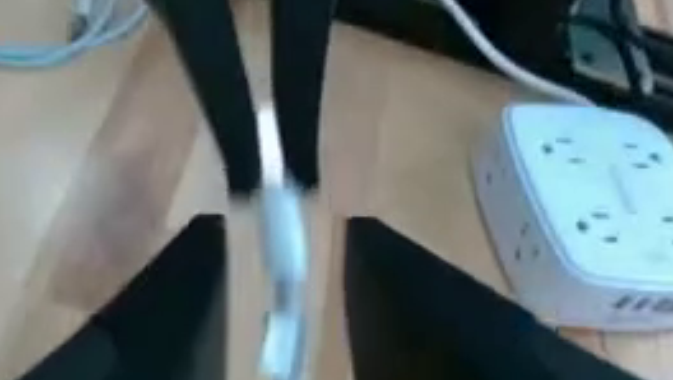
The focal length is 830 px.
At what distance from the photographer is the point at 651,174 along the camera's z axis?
1.407ft

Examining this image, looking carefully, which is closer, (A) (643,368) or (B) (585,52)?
(A) (643,368)

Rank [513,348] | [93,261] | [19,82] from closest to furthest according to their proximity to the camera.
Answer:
1. [513,348]
2. [93,261]
3. [19,82]

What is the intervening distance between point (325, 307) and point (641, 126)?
0.200 m

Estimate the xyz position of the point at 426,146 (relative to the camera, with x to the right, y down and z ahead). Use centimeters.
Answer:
(4.7, -2.4, 45.4)

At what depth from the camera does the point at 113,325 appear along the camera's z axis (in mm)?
73

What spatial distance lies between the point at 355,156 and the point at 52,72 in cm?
16.1

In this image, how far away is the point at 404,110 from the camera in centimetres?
46.6

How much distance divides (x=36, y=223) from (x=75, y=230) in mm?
17

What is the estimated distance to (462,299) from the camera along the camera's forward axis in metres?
0.083

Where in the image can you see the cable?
(276, 294)

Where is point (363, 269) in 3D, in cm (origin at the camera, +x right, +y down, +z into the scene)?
(0.3, 0.9, 9.5)

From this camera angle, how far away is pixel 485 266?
41.5 cm

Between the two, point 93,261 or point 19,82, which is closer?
point 93,261

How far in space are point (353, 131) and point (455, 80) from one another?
87 mm

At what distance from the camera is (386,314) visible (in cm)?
8.8

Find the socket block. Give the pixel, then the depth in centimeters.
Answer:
(605, 210), 40.2 centimeters

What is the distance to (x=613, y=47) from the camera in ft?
1.698

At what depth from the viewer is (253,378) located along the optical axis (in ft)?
1.113
